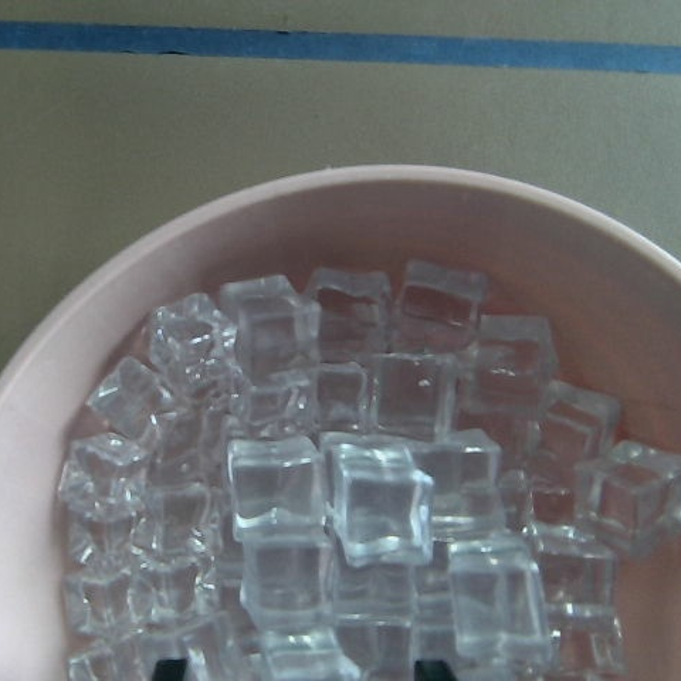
Going by the photo, to move the matt pink bowl at [616, 297] to where the ice at [414, 386] is, would you go right or left?
Answer:
left
Quick one: the ice at [414, 386] wider than 2 inches?
Answer:
no
